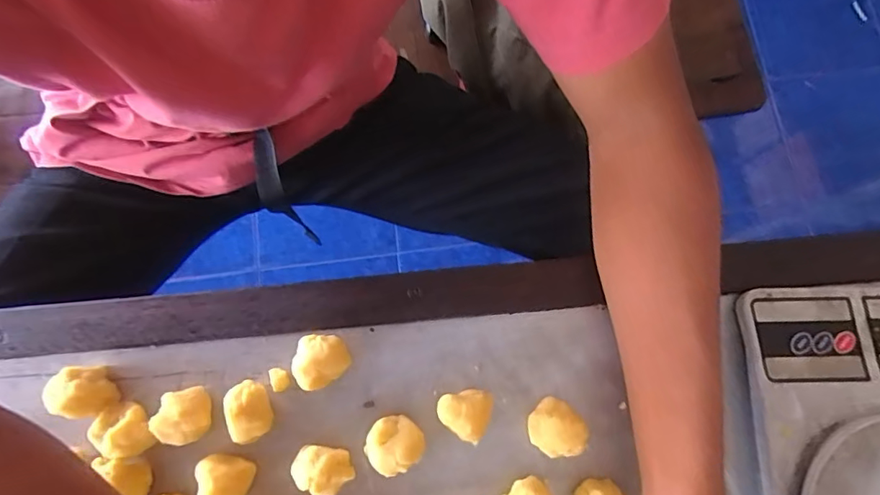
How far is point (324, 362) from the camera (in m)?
0.333
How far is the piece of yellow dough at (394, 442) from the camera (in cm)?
33.7
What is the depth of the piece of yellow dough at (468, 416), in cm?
33.7
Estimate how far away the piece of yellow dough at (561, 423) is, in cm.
33.8
